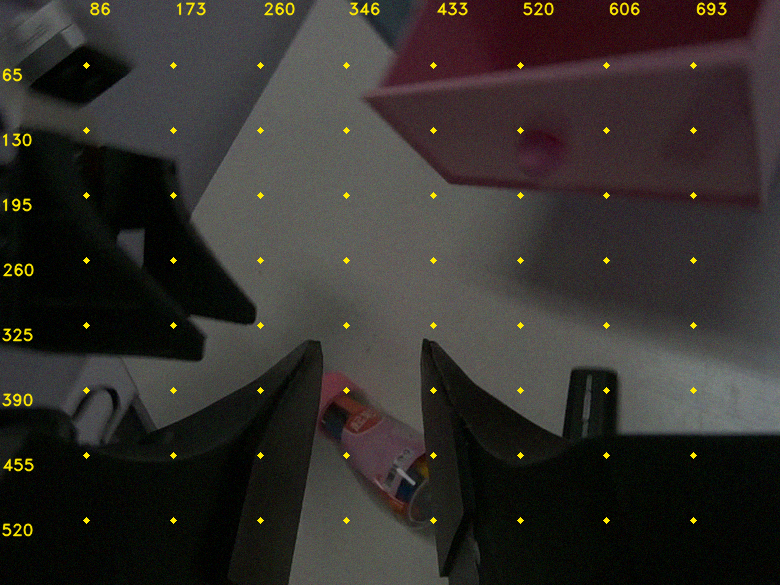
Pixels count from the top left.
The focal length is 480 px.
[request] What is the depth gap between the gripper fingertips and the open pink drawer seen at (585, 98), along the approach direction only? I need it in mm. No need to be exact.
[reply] about 68 mm
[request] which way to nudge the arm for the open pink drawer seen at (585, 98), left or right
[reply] right
